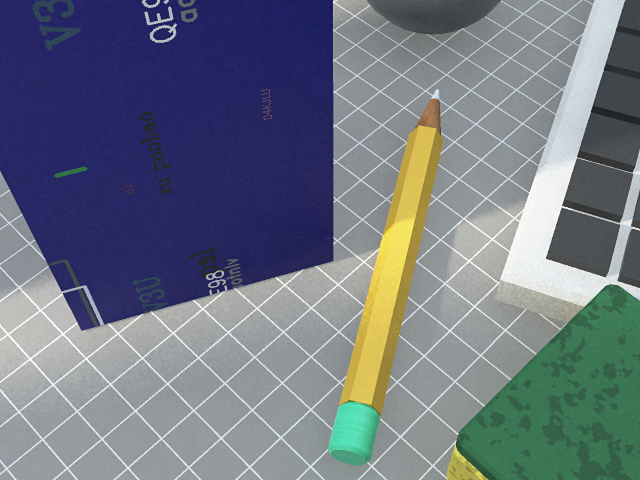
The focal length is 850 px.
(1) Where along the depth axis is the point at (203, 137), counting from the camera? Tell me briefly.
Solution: The point at (203, 137) sits about 185mm away.
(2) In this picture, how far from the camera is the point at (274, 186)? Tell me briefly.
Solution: It's roughly 207mm from the lens.
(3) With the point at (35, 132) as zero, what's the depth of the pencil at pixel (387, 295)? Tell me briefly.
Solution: 56mm farther.
